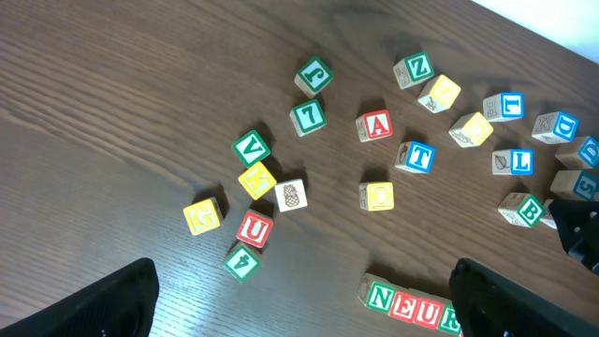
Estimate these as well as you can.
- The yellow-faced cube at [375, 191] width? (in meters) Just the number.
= 0.037
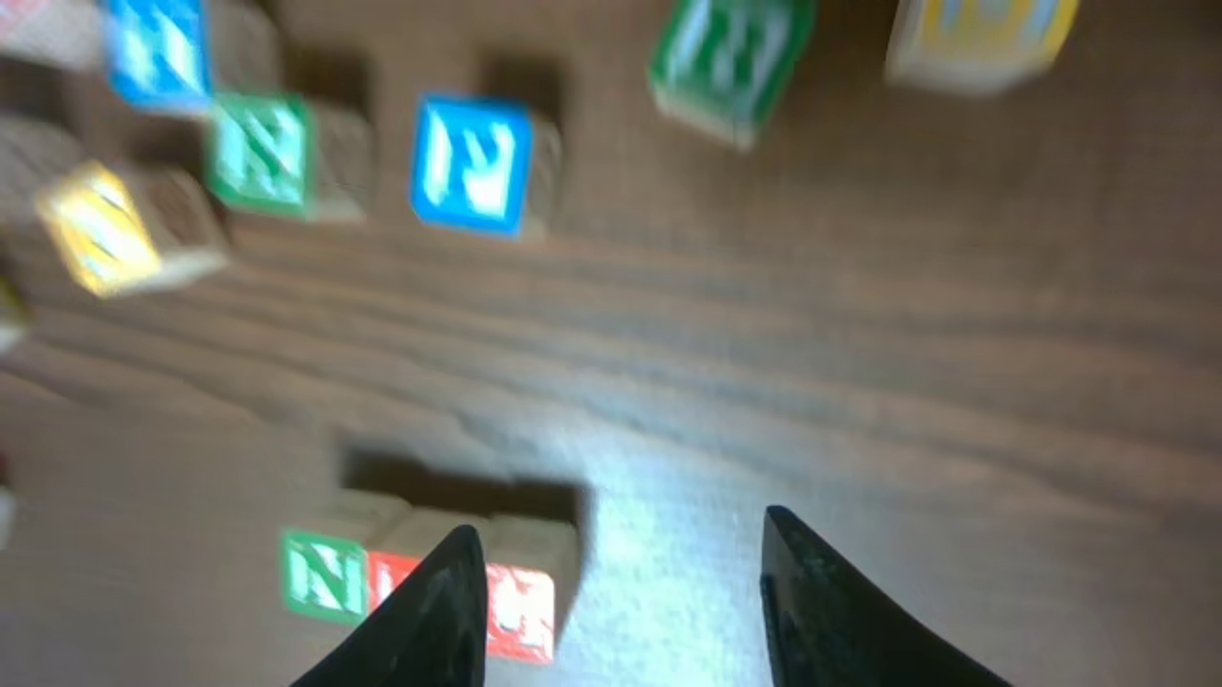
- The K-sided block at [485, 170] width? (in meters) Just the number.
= 0.040
